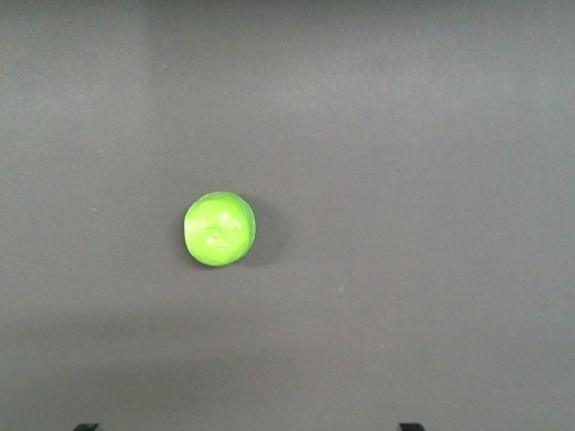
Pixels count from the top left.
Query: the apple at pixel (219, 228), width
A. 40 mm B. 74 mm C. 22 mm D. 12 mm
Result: B
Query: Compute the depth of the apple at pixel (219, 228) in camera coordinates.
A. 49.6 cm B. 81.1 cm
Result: A
